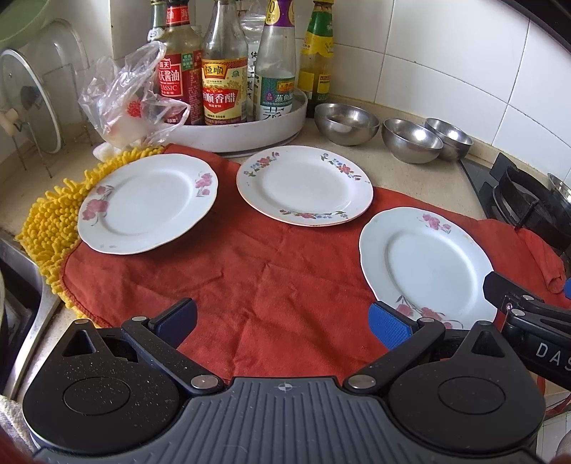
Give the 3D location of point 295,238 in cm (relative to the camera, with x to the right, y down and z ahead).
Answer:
(1.1, -0.2, 27.7)

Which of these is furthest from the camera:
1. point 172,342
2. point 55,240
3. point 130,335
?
point 55,240

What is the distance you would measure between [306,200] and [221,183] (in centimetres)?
11.0

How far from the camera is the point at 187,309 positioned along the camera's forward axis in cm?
12.3

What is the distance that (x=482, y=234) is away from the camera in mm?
307

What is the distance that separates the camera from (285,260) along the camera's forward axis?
25.8 centimetres

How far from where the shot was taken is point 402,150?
0.390 metres

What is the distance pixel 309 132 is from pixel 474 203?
0.325 metres

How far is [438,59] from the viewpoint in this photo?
401 mm

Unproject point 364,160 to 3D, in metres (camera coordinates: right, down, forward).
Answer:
(0.132, -0.132, 0.411)

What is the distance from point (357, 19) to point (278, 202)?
17.81 inches

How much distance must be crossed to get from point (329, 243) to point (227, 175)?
0.539 feet

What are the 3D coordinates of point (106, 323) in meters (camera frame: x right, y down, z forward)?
(-0.149, 0.069, 0.179)

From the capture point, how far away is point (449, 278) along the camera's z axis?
24.4cm

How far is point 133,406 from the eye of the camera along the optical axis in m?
0.046

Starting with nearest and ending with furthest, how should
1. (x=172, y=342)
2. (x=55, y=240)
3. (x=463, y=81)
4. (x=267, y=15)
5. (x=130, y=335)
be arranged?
1. (x=130, y=335)
2. (x=172, y=342)
3. (x=55, y=240)
4. (x=267, y=15)
5. (x=463, y=81)

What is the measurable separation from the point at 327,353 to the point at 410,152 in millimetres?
346

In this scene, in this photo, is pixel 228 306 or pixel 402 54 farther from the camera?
pixel 402 54

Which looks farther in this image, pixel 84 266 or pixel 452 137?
pixel 452 137

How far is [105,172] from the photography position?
295mm

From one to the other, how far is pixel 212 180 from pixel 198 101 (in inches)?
5.47

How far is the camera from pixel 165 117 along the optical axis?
1.024 ft
